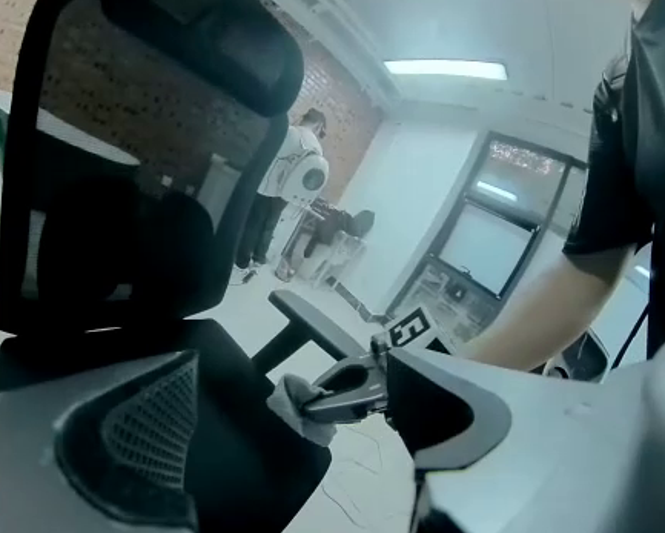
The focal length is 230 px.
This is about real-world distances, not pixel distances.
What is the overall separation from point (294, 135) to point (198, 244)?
1.60 m

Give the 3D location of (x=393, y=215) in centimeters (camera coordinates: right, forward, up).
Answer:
(75.8, 278.6, 60.8)

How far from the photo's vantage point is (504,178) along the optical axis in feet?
7.51

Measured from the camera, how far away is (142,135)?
244mm

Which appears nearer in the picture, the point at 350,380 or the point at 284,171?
the point at 350,380

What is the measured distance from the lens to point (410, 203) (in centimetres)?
267.6

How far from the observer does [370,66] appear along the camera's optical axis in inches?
91.47

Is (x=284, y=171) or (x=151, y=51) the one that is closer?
(x=151, y=51)

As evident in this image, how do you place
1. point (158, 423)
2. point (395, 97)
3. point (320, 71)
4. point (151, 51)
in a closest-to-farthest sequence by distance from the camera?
point (158, 423), point (151, 51), point (320, 71), point (395, 97)

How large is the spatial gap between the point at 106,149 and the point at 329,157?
2.93 meters

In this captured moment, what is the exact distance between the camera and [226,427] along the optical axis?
1.146 ft

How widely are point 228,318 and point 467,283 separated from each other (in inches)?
95.89

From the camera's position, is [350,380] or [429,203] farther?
[429,203]

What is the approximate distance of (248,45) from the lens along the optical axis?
26.6cm

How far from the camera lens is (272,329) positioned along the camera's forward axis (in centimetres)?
164.2

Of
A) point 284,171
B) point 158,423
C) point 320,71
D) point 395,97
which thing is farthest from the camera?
point 395,97

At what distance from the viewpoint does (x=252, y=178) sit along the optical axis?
0.47 metres

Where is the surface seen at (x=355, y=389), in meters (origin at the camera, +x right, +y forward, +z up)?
(0.030, 0.264, -0.145)

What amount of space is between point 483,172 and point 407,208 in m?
1.02

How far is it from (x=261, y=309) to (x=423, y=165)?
243.4 cm

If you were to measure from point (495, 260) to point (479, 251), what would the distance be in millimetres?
197

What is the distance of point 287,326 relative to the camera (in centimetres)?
49.9

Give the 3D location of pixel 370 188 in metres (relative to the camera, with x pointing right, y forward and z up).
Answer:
(0.535, 3.033, 1.047)
